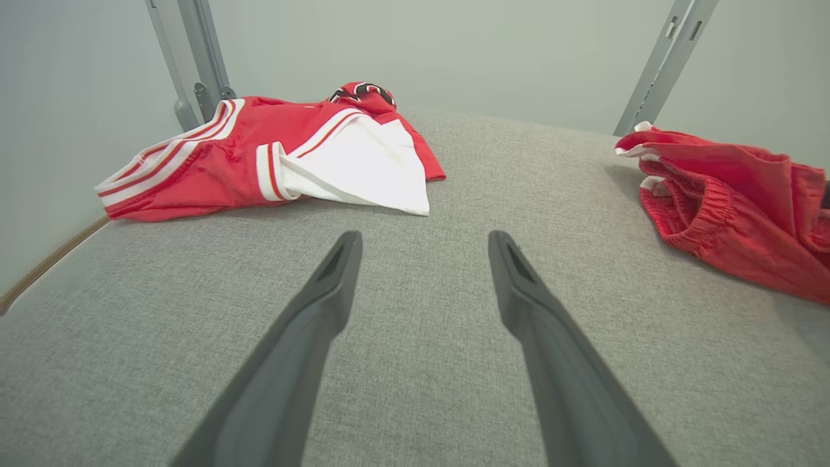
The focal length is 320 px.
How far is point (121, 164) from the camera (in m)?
0.57
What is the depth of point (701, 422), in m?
0.16
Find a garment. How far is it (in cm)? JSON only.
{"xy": [277, 151], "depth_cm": 23.1}
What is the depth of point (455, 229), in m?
0.25
